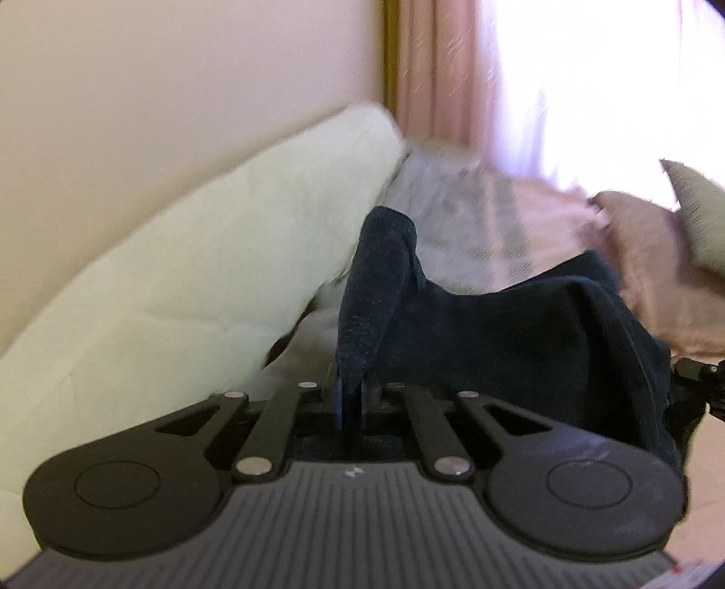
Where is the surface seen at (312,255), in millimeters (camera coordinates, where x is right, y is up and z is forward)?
(-73, 57, 517)

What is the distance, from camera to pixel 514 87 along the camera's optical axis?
1.242 meters

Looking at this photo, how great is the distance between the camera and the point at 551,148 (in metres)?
1.358

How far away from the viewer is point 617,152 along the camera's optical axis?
3.905 feet

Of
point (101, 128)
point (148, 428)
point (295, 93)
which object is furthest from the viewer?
point (295, 93)

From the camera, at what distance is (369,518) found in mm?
47

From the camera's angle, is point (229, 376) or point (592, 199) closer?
point (229, 376)

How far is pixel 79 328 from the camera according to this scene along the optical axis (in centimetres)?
20.1

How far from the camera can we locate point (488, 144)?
1470mm

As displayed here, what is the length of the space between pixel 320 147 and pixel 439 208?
352 mm

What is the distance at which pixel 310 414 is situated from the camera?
9.1 cm

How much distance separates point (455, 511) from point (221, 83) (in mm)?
599

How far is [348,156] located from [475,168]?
0.630 m

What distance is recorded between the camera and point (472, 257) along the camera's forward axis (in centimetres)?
66.3

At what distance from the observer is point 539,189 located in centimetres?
101.4

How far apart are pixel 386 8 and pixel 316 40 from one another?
95.9 cm

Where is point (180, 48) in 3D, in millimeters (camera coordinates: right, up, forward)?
(-251, 342, 328)

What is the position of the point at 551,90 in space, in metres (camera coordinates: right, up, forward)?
(0.889, 0.938, 1.173)

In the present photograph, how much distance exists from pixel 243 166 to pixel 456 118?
4.494 ft

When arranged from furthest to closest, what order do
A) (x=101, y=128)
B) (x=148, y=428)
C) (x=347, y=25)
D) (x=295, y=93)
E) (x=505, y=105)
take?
(x=505, y=105) > (x=347, y=25) > (x=295, y=93) > (x=101, y=128) > (x=148, y=428)

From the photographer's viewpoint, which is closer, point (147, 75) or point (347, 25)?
point (147, 75)

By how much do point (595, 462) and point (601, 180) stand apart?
71.74 inches

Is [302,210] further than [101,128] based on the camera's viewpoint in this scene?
Yes
